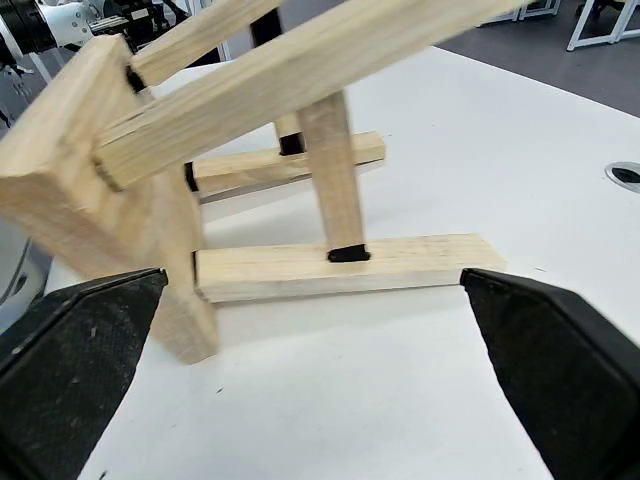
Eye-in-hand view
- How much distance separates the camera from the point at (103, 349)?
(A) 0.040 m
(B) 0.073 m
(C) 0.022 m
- (B) 0.073 m
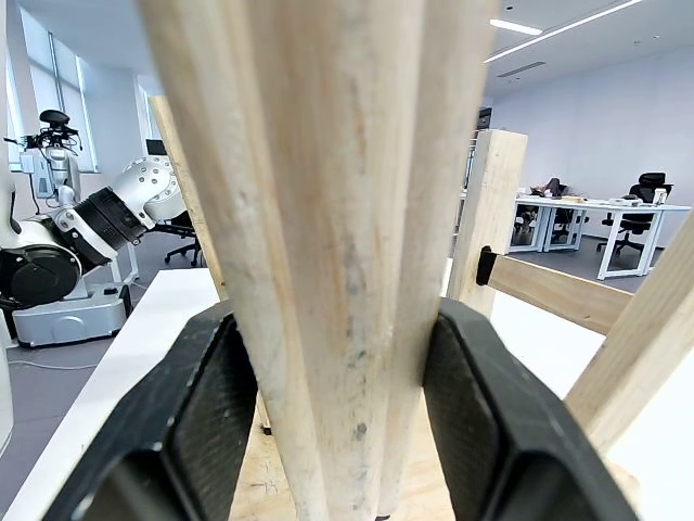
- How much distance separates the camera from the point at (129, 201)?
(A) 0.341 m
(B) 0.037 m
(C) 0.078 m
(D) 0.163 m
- (A) 0.341 m
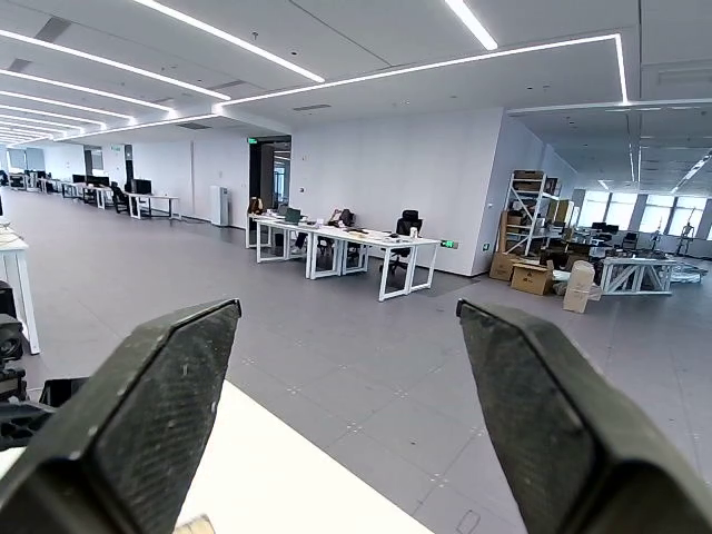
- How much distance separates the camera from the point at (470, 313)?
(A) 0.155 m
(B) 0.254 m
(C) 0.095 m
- (C) 0.095 m
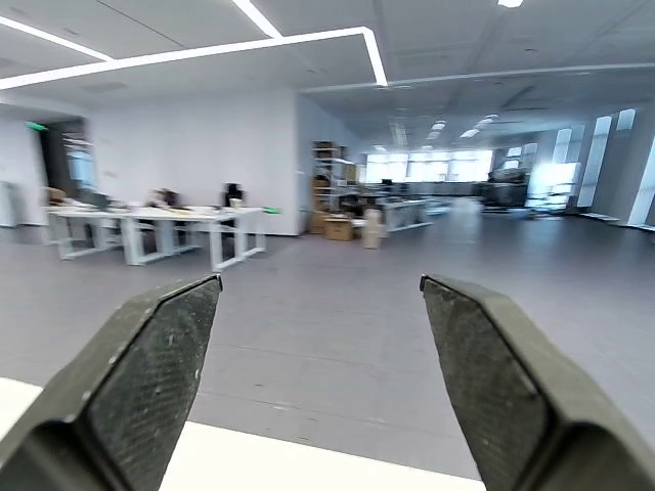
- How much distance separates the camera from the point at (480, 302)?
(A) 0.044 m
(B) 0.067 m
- (B) 0.067 m
